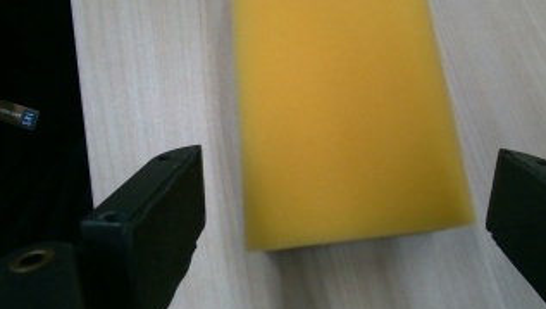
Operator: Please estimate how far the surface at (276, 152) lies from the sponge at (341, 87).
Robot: Around 0.030 m.
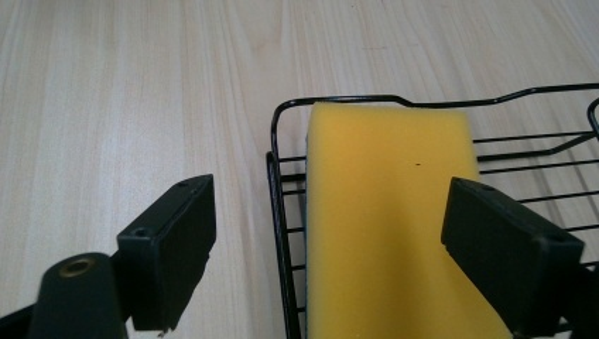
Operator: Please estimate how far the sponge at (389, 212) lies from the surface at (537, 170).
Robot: Around 0.155 m.
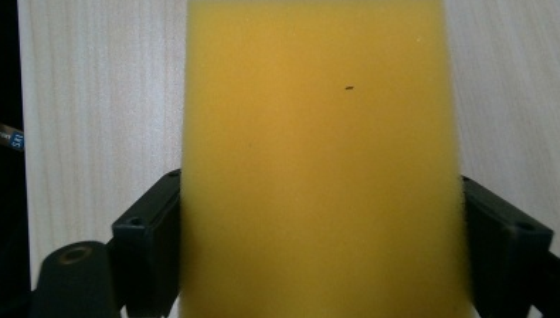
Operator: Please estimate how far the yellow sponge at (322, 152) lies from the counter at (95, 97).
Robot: Around 0.095 m.
